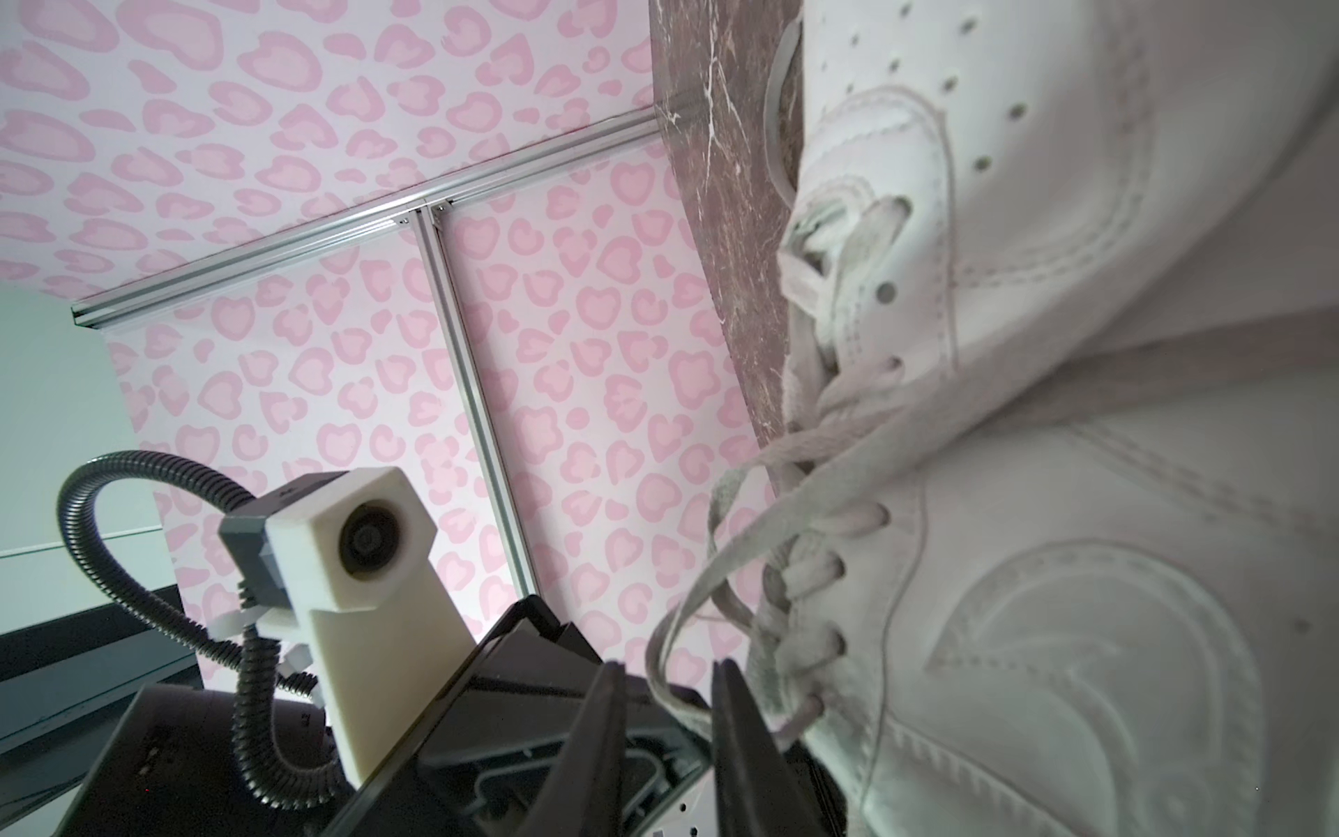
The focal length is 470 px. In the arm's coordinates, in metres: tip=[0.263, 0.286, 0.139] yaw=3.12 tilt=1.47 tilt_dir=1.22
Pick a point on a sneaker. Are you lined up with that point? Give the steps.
Sneaker: at (1029, 626)
Where the gripper would land if lowered vertically: (818, 637)
Offset right in the image: about -0.004 m
Offset up in the image: about 0.019 m
Image right, in the arm's axes = (cos(yaw), sin(yaw)) = (cos(3.12), sin(3.12)) = (-1.000, 0.022)
Image up, in the arm's axes = (-sin(yaw), cos(yaw)) = (-0.022, -1.000)
Move = offset right * image right + offset up * image up = -0.004 * (-1.000, 0.022) + 0.019 * (-0.022, -1.000) = (0.004, -0.019) m
New position = tip + move = (0.263, 0.286) + (0.004, -0.019) = (0.267, 0.267) m
Length of the move = sqrt(0.004^2 + (-0.019)^2) = 0.019 m
Lined up (within 0.02 m)? 0.019 < 0.02, so yes
